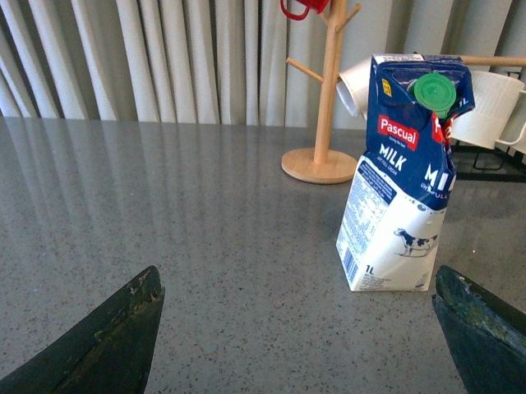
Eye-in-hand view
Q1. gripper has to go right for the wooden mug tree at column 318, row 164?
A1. Yes

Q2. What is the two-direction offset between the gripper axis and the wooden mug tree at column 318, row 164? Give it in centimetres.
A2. 8 centimetres right, 14 centimetres down

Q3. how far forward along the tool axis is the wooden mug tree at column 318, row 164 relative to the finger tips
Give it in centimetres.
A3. 41 centimetres

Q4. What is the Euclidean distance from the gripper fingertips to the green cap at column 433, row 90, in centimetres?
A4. 19 centimetres

